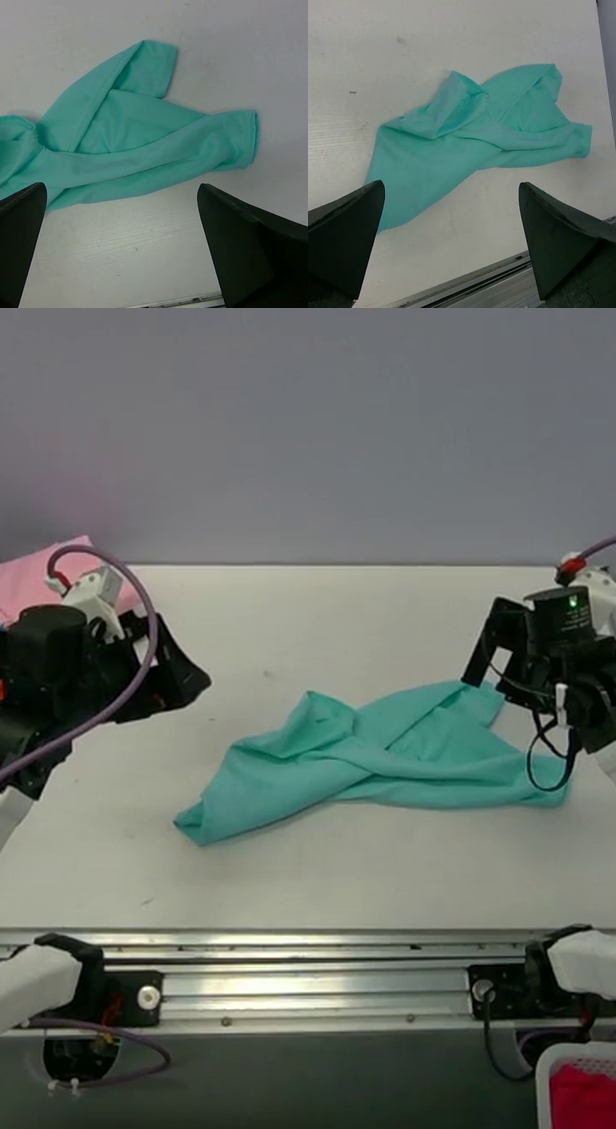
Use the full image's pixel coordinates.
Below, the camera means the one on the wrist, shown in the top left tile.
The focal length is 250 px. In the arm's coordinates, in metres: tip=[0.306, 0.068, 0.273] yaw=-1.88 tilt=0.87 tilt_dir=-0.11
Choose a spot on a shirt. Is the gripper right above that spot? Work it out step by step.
Shirt: pixel (110, 141)
Where the gripper would land: (154, 162)
Gap right in the picture ≈ -0.076 m
Gap up in the picture ≈ 0.031 m
Picture right, in the arm's axes = (cos(yaw), sin(yaw)) = (cos(-1.88), sin(-1.88)) = (-0.304, -0.953)
Picture up, in the arm's axes = (-sin(yaw), cos(yaw)) = (0.953, -0.304)
Move = gap right · picture right + gap up · picture up = -0.076 · (-0.304, -0.953) + 0.031 · (0.953, -0.304) = (0.053, 0.063) m
Goal = tip + move = (0.306, 0.068) + (0.053, 0.063) = (0.359, 0.131) m
Length of the move = √(0.053² + 0.063²) = 0.082 m
Lined up (within 0.02 m)? 0.082 ≥ 0.02, so no
